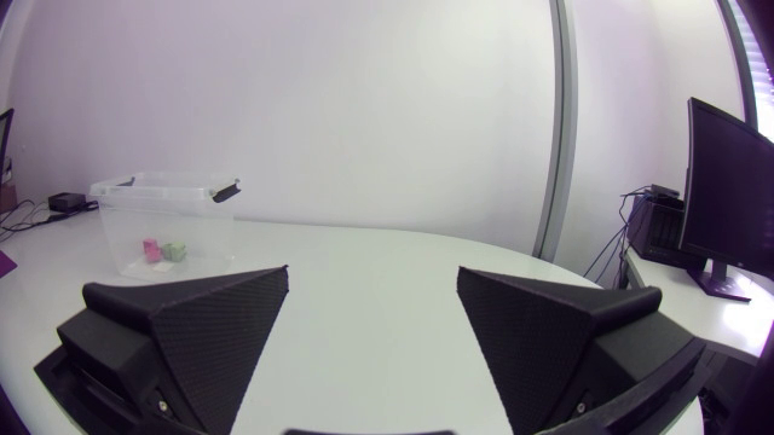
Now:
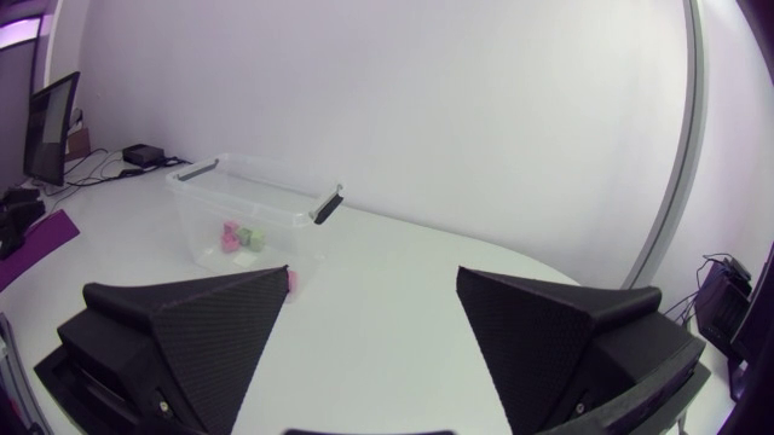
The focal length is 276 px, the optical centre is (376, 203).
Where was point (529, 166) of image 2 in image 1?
[414, 147]
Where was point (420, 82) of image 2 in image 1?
[303, 92]
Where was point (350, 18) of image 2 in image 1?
[241, 45]
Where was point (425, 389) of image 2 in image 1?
[345, 340]
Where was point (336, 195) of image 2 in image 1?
[234, 185]
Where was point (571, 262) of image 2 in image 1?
[482, 230]
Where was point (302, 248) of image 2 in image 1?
[207, 226]
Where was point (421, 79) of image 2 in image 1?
[304, 88]
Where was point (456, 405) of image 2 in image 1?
[383, 349]
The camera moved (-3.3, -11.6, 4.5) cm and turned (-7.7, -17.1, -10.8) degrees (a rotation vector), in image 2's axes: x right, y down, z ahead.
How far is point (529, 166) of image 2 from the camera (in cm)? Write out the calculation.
Same point in image 1: (414, 147)
Lens distortion: too large to triangulate
Estimated depth ≈ 63.3 cm
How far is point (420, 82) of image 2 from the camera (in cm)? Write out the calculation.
Same point in image 1: (303, 92)
Lens distortion: too large to triangulate
Estimated depth ≈ 62.6 cm
